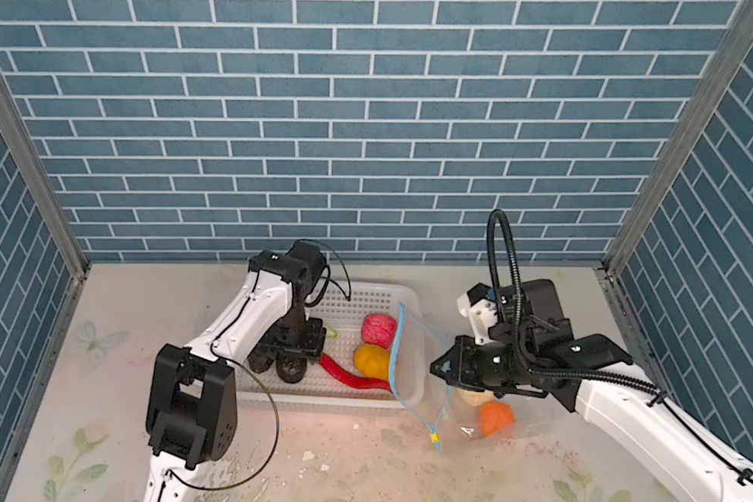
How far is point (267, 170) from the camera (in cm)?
108.7
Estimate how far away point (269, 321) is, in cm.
74.6
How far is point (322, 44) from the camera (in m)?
0.90
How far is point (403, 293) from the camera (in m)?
1.05
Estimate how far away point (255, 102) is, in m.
0.98
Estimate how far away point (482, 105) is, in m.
0.98
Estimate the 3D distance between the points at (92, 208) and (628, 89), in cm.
103.2
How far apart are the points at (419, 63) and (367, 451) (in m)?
0.65
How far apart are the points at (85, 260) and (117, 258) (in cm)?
7.0
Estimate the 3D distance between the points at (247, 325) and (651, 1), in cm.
78.7
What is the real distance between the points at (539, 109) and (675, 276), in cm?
41.3
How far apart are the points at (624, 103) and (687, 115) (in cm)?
11.8
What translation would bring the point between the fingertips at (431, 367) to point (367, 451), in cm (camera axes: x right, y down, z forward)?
-8.6, 15.4, 11.6
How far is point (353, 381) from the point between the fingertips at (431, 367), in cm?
21.2
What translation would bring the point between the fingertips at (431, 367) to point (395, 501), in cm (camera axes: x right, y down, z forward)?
-4.5, 22.1, 6.4
